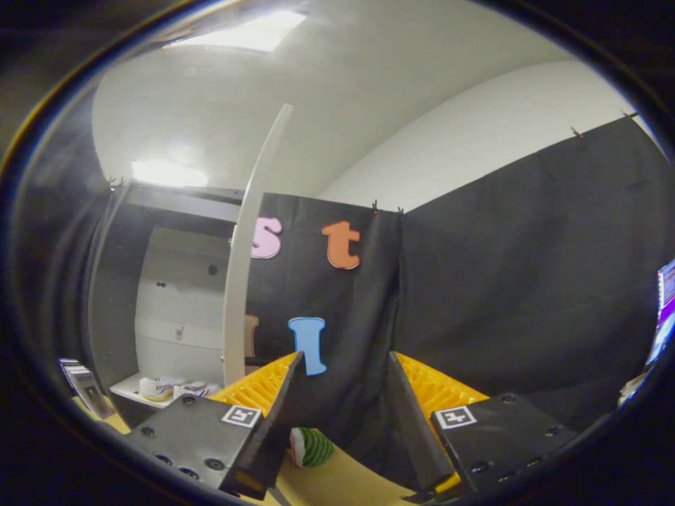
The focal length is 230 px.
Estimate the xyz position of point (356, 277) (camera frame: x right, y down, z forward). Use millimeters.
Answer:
(90, 134, 1074)

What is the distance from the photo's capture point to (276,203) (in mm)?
1241

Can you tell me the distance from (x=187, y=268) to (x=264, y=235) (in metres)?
0.494

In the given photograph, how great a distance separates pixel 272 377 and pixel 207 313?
68.0 cm

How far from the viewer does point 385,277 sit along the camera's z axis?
105.5 cm

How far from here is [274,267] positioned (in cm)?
104.8

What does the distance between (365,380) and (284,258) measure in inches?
28.95

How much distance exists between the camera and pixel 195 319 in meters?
0.618

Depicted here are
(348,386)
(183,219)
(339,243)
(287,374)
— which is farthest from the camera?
(339,243)

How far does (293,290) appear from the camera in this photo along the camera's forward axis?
3.278 ft

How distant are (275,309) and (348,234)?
1.822ft

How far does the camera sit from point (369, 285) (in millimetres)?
1039

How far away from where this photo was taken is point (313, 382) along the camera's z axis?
81.8cm

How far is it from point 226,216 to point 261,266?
1.753ft

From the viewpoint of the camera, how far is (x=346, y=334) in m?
0.933

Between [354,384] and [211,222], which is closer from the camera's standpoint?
[211,222]

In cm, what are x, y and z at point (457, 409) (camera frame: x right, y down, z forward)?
(4.5, 6.9, 5.9)

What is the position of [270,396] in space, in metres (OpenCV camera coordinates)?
(-0.036, 0.081, 0.091)

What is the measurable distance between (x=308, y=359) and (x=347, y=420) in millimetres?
382

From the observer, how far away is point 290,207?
4.034 feet

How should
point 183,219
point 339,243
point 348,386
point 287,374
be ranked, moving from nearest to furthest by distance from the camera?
point 287,374 → point 183,219 → point 348,386 → point 339,243

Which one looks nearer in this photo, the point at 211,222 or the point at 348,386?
the point at 211,222

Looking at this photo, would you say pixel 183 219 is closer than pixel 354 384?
Yes
